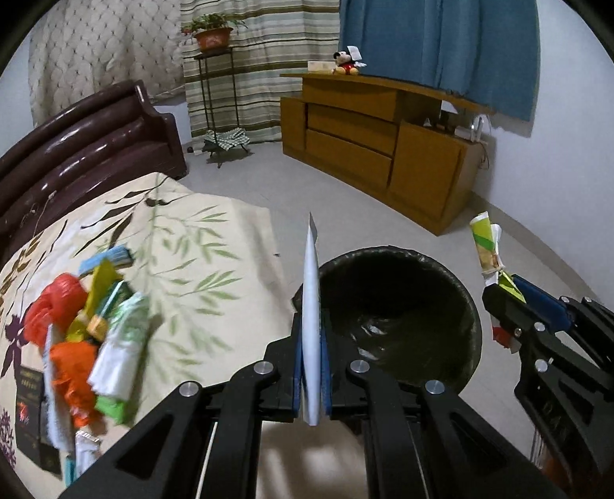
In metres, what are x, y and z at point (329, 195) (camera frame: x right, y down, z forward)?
(0.132, -0.317, 1.398)

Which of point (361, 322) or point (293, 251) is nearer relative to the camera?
point (361, 322)

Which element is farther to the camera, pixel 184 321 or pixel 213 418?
pixel 184 321

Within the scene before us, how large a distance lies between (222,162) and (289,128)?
2.087 ft

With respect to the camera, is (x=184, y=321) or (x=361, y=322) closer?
(x=184, y=321)

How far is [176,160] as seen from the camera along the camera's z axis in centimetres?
156.6

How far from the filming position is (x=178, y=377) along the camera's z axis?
0.386ft

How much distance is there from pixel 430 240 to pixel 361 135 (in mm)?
662

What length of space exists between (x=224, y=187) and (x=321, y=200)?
2.187 ft

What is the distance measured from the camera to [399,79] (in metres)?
1.246

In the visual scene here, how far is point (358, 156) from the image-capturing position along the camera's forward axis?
129.1cm

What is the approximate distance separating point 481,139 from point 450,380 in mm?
1245

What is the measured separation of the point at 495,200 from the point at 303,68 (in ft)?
5.821

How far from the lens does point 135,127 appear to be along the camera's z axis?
4.784 ft

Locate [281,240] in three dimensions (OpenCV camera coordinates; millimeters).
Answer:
(-116, -41, 1124)

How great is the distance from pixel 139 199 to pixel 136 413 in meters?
0.325

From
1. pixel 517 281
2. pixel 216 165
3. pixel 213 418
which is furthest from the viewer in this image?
pixel 216 165

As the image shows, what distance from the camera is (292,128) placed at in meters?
1.608

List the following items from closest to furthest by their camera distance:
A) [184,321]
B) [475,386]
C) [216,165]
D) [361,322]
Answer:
1. [184,321]
2. [361,322]
3. [475,386]
4. [216,165]

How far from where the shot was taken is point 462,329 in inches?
10.10

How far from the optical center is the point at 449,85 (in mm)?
1026

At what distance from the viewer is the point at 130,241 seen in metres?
0.214

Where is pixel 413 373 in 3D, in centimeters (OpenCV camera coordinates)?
(14.9, 17.1, 28.0)
